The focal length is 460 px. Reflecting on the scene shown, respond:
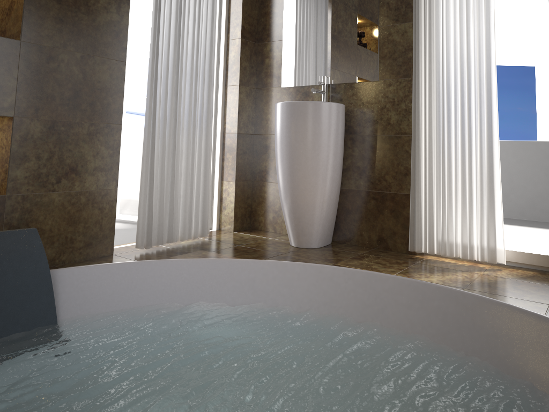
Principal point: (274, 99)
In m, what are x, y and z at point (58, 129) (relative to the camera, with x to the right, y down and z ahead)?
(-1.08, 0.15, 2.31)

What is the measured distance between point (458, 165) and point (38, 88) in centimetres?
228

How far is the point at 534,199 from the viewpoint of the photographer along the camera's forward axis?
467 centimetres

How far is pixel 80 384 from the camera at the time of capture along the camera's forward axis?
99cm

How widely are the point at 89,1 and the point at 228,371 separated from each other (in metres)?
2.03

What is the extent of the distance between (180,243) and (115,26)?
1375 millimetres

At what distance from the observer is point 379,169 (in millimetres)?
2954

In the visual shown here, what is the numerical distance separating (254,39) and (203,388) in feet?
9.34

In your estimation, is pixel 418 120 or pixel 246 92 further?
pixel 246 92

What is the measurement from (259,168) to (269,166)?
0.10 m

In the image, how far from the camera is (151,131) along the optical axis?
2716 mm

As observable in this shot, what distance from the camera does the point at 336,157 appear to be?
2.88m

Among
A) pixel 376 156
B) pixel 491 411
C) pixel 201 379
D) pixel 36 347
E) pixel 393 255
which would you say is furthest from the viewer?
pixel 376 156

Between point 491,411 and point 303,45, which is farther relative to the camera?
point 303,45

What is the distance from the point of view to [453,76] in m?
2.73

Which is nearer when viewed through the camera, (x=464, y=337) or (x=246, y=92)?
(x=464, y=337)

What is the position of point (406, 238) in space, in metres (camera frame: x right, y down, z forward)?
(0.80, 0.84, 2.81)

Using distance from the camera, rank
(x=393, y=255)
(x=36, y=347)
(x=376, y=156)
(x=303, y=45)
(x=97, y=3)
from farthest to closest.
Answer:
(x=303, y=45) → (x=376, y=156) → (x=393, y=255) → (x=97, y=3) → (x=36, y=347)

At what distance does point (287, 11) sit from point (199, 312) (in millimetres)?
2482

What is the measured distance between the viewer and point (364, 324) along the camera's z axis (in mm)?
1384

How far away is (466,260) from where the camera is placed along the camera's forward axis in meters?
2.66

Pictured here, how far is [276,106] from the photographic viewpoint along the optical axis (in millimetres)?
2992

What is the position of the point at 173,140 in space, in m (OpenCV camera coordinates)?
(-0.62, 0.26, 2.85)
